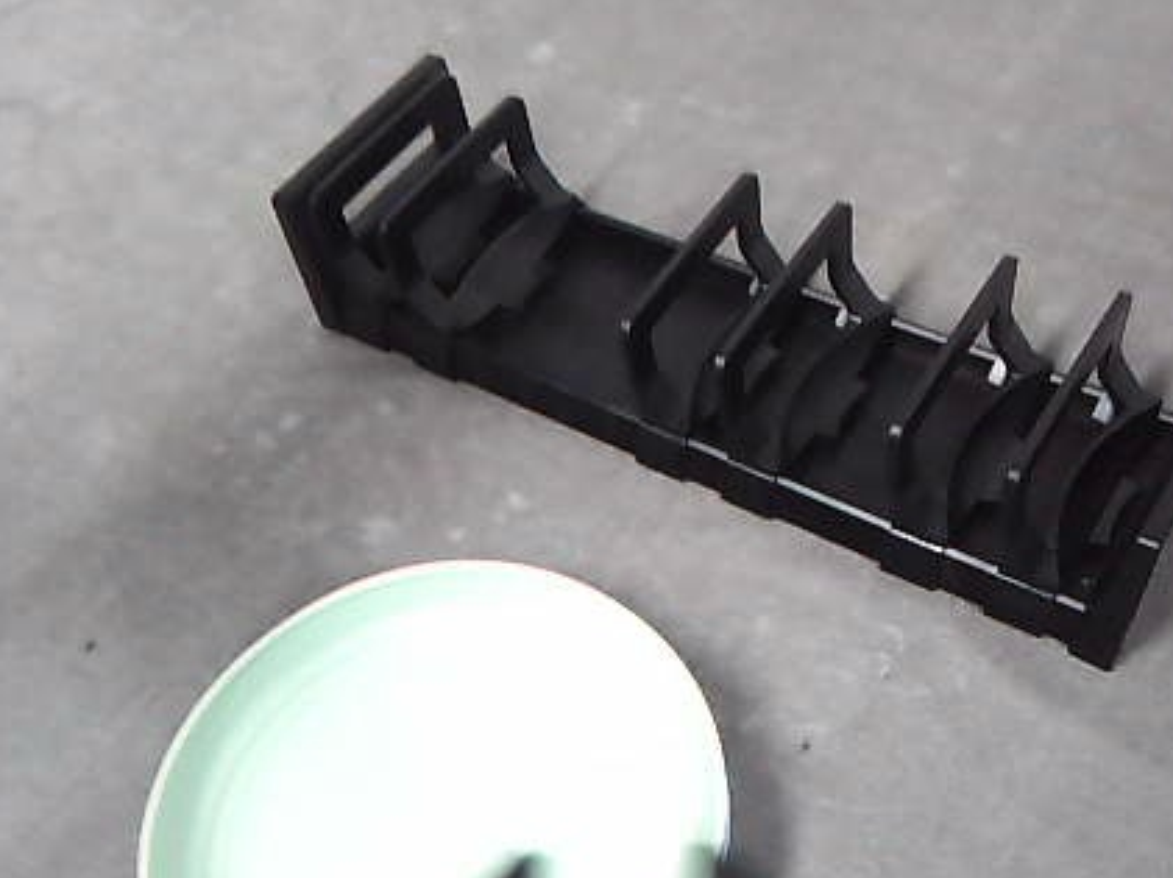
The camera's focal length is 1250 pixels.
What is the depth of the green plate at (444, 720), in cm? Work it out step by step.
Actual size ≈ 20.2 cm
Opposite edges: (147, 815), (726, 833)
Apparent size = √((726 - 147)² + (833 - 815)²) = 579 px
Distance = focal length × actual size / apparent size = 1250 × 20.2 / 579 = 43.6 cm
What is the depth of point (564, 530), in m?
0.54
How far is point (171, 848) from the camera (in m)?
0.44
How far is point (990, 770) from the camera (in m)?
0.46
